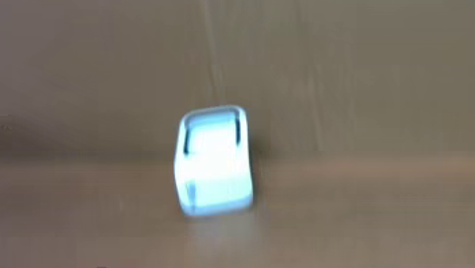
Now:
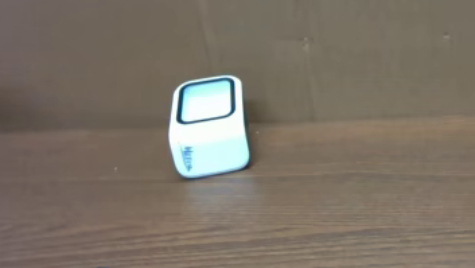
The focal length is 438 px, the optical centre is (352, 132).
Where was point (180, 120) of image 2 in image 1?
[186, 154]
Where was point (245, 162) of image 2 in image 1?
[249, 201]
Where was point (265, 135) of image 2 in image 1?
[269, 172]
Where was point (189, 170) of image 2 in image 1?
[193, 209]
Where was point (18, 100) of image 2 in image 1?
[27, 133]
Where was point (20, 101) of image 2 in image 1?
[30, 135]
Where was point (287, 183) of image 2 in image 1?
[290, 223]
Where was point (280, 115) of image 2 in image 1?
[284, 154]
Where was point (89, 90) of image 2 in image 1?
[98, 126]
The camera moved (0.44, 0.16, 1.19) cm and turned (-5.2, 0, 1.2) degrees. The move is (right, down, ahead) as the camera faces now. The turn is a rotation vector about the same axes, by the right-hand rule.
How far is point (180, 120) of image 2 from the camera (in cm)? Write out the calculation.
Match in image 1: (186, 154)
Lens distortion: small
Corrected for the turn = (186, 154) rotated by (5.2, 0, -1.2) degrees = (186, 118)
Disparity in x = 186 - 180 = 6 px, too small to triangulate
Estimated depth: about 52.9 cm
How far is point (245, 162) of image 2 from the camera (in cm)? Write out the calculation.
Match in image 1: (249, 201)
Lens distortion: small
Corrected for the turn = (249, 201) rotated by (5.2, 0, -1.2) degrees = (251, 163)
Disparity in x = 251 - 245 = 6 px, too small to triangulate
Estimated depth: about 53.5 cm
